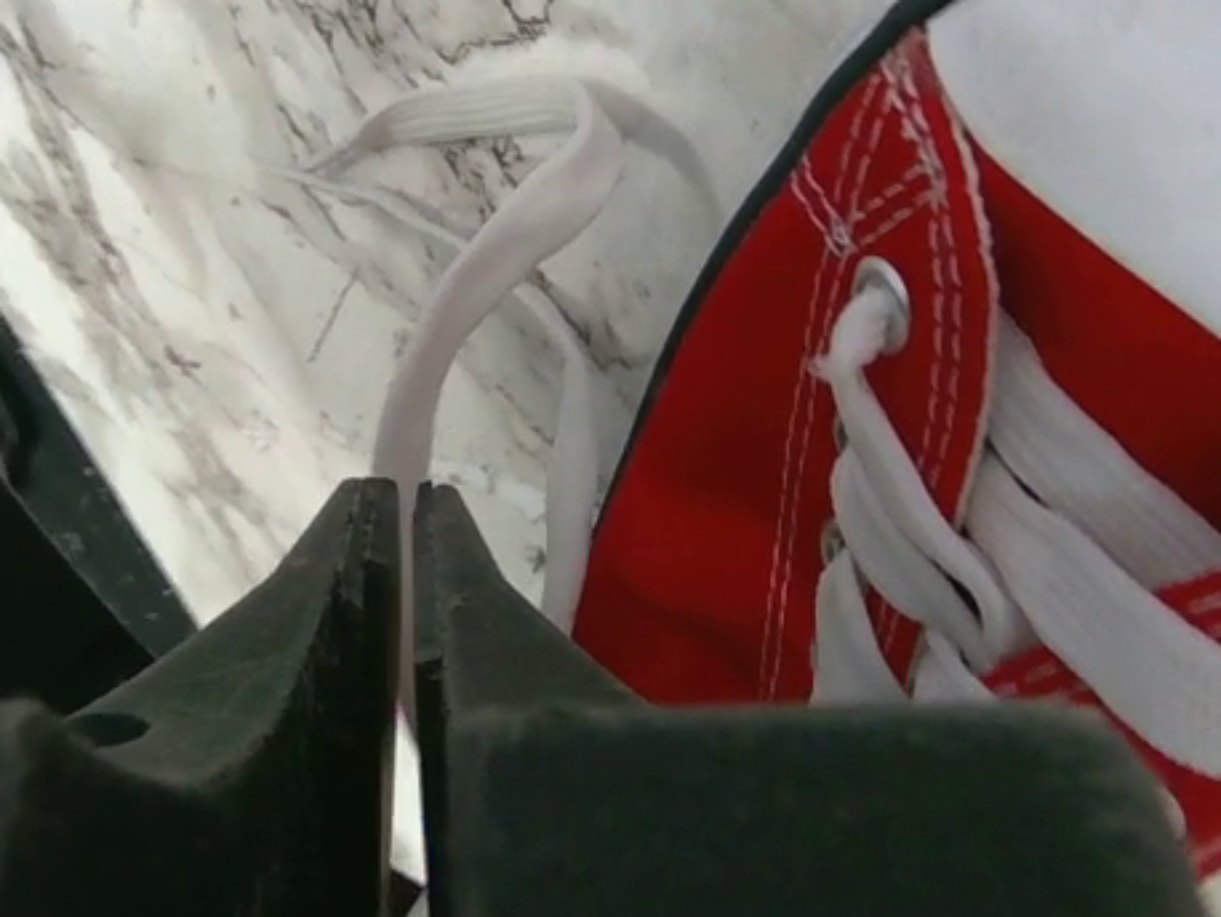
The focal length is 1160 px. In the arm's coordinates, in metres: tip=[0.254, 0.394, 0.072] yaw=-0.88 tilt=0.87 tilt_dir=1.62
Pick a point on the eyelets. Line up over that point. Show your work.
Eyelets: at (878, 281)
Where the gripper would land: (659, 369)
Gap right in the picture ≈ 0.050 m
Gap up in the picture ≈ 0.037 m
Picture right, in the arm's axes = (cos(yaw), sin(yaw)) = (cos(-0.88), sin(-0.88)) = (0.637, -0.771)
Picture up, in the arm's axes = (-sin(yaw), cos(yaw)) = (0.771, 0.637)
Move = gap right × picture right + gap up × picture up = 0.050 × (0.637, -0.771) + 0.037 × (0.771, 0.637) = (0.060, -0.015) m
Goal = tip + move = (0.254, 0.394) + (0.060, -0.015) = (0.314, 0.379) m
Length of the move = √(0.060² + (-0.015)²) = 0.062 m
Lined up to begin with (within 0.02 m)? 0.062 ≥ 0.02, so no
